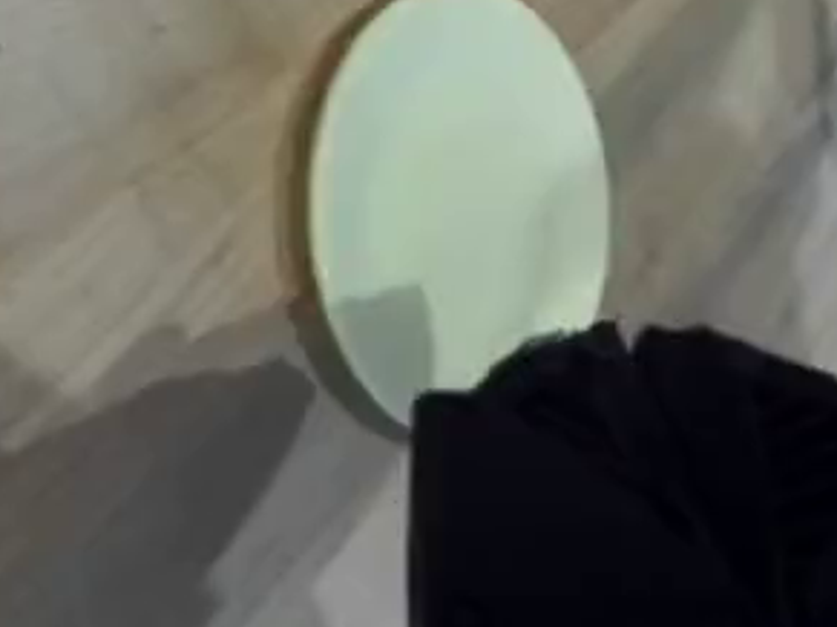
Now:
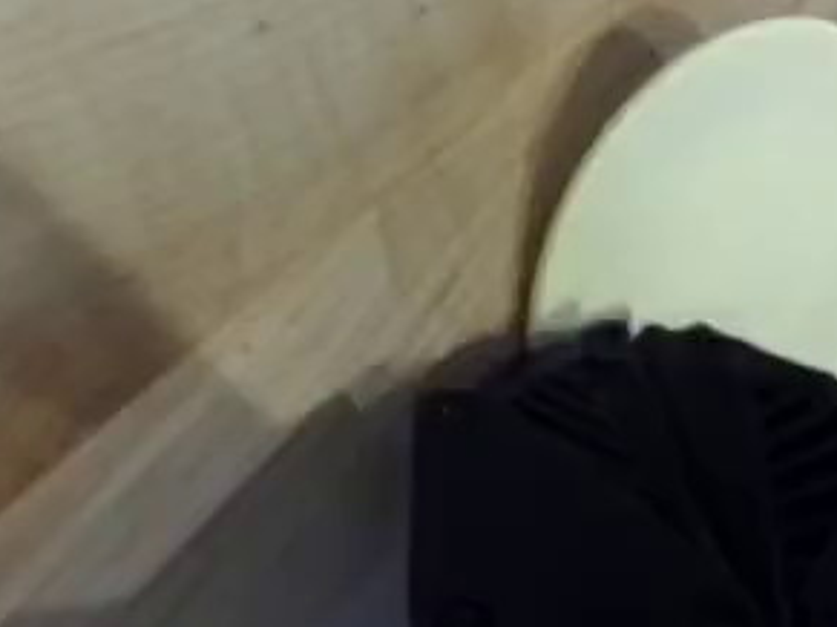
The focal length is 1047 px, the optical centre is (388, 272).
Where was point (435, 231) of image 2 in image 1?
[203, 205]
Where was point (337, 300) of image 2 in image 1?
[103, 260]
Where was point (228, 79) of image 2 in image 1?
out of view
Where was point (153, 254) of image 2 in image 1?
out of view
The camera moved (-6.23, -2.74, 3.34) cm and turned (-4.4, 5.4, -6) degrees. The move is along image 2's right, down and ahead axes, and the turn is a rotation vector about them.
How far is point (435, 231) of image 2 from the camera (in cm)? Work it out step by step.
Match in image 1: (203, 205)
Lens distortion: small
With the camera's turn undone = (203, 205) rotated by (4.4, -5.4, 6) degrees = (110, 97)
Disparity in x = 110 - 435 = -325 px
Pixels from centre = 110 - 388 = -278 px
Depth = (focal length * move right - pixels from centre * move ahead) / disparity = (1047 * (-6.23) - (-278) * 3.34) / (-325) = (-6522.81 - (-928.52)) / (-325) = -5594.29 / (-325) = 17.2 cm
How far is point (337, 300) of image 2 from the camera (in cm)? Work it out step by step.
Match in image 1: (103, 260)
Lens distortion: small
With the camera's turn undone = (103, 260) rotated by (4.4, -5.4, 6) degrees = (0, 142)
Disparity in x = 0 - 337 = -337 px
Pixels from centre = 0 - 388 = -388 px
Depth = (focal length * move right - pixels from centre * move ahead) / disparity = (1047 * (-6.23) - (-388) * 3.34) / (-337) = (-6522.81 - (-1295.92)) / (-337) = -5226.89 / (-337) = 15.5 cm
